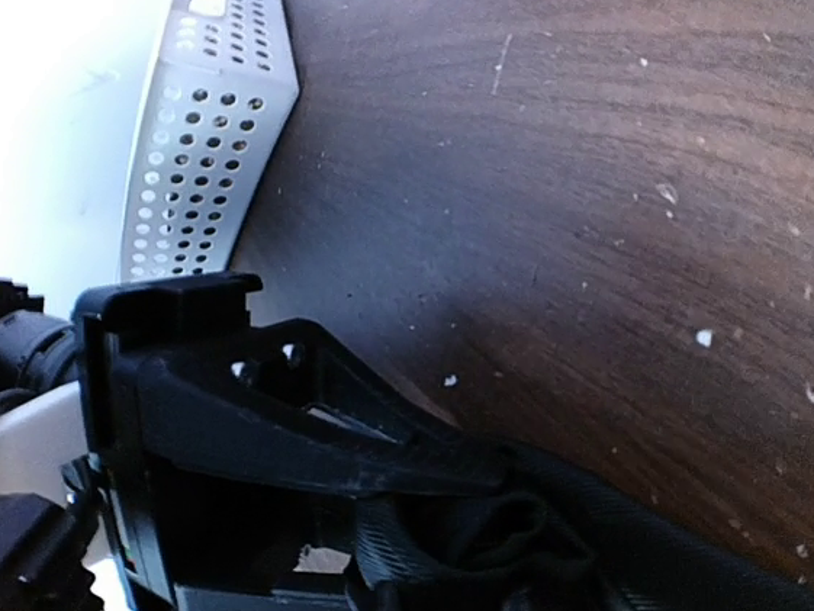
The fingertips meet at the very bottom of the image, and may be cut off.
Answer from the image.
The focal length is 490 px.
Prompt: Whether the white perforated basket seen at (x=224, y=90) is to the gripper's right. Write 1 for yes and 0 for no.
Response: 0

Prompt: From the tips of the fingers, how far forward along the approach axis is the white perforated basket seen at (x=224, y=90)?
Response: About 0.183 m.

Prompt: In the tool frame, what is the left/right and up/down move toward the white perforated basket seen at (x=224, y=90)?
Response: 0.115 m left / 0.117 m up.

